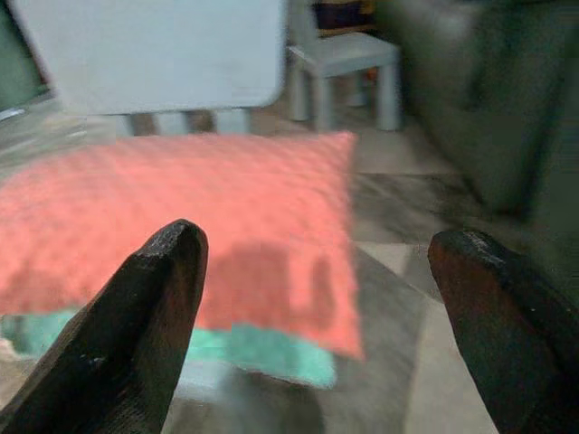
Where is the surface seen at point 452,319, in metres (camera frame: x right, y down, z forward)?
(0.041, 0.027, 0.092)

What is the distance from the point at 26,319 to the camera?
0.33 m

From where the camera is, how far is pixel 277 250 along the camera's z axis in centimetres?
30.2

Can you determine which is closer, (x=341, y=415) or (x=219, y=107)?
(x=219, y=107)

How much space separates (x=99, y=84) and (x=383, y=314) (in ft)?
2.13

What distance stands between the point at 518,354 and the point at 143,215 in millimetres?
317

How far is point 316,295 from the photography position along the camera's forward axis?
0.29 meters

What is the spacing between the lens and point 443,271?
0.10m

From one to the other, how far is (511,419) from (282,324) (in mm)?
224

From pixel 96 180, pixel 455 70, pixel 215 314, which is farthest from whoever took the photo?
pixel 455 70

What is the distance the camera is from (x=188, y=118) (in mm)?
519

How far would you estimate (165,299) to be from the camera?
0.07 metres

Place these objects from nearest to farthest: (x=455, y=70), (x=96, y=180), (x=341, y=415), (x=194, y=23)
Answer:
1. (x=96, y=180)
2. (x=194, y=23)
3. (x=341, y=415)
4. (x=455, y=70)

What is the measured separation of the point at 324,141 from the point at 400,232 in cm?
57.6

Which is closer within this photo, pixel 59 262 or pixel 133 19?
pixel 59 262

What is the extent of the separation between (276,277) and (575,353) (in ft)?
0.80

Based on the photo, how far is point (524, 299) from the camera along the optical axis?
0.07 metres

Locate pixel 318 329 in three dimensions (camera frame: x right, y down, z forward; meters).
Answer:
(0.024, 0.090, 0.283)

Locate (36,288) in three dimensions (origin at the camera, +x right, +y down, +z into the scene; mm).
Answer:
(-217, 65, 316)

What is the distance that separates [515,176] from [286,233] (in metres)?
0.70

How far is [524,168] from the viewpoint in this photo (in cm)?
77.3

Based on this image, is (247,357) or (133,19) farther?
(133,19)

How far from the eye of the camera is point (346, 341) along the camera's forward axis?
28.0cm
